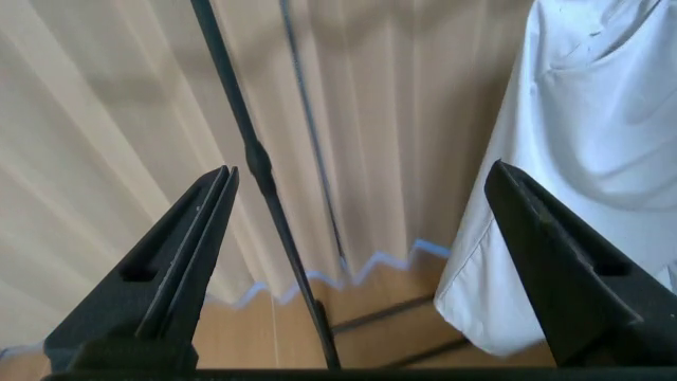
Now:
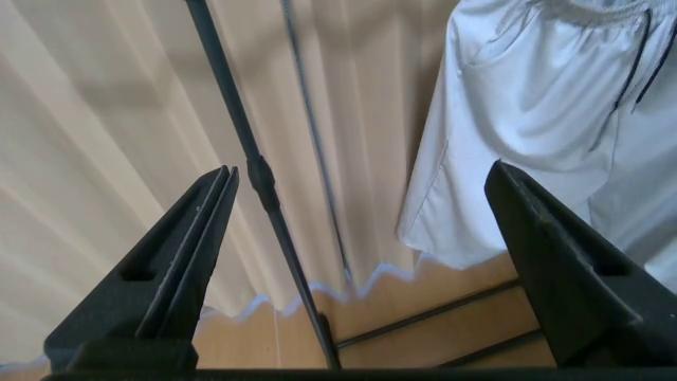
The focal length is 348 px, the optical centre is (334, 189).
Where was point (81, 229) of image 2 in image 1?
[89, 217]
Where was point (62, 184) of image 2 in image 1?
[72, 174]
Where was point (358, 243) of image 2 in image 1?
[353, 234]
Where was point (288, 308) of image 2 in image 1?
[285, 295]
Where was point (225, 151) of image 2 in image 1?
[227, 144]
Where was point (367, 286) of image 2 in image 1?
[362, 273]
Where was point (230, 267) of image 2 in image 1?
[230, 255]
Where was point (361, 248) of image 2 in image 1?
[356, 238]
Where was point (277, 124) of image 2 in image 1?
[276, 118]
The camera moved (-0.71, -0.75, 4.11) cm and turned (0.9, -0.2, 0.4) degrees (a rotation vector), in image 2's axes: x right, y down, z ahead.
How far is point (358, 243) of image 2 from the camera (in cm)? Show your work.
Match in image 1: (353, 234)
Lens distortion: small
With the camera's turn undone = (353, 234) rotated by (-0.9, 0.2, -0.4) degrees = (355, 239)
Disparity in y = 239 - 243 = -4 px, too small to triangulate
Estimated depth ≈ 104.3 cm
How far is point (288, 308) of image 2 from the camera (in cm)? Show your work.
Match in image 1: (285, 295)
Lens distortion: small
With the camera's turn undone = (285, 295) rotated by (-0.9, 0.2, -0.4) degrees = (287, 301)
Disparity in y = 301 - 308 = -7 px, too small to triangulate
Estimated depth ≈ 119.6 cm
